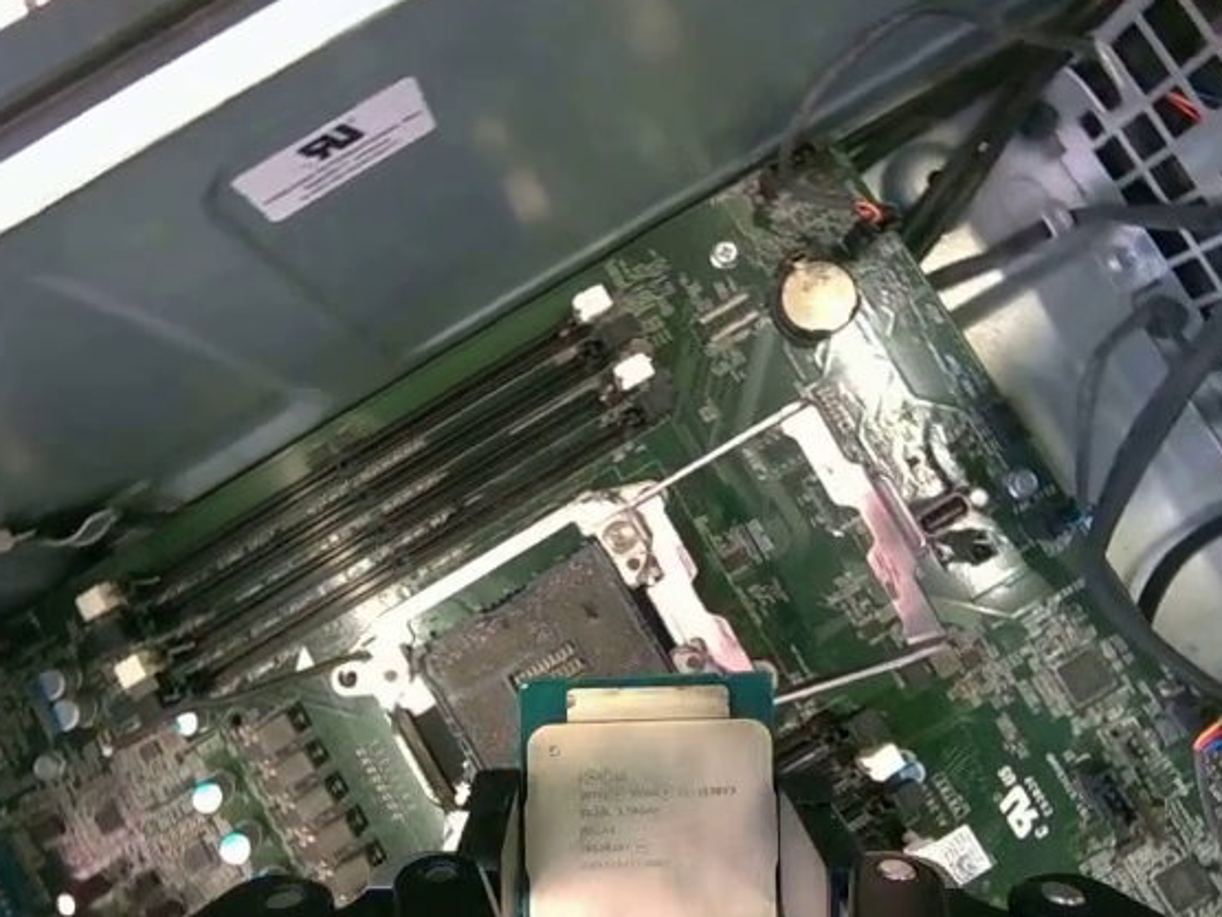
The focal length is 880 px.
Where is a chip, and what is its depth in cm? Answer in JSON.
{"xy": [574, 625], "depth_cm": 23.0}
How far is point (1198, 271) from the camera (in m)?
0.233
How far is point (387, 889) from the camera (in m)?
0.116
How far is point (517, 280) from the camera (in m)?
0.227
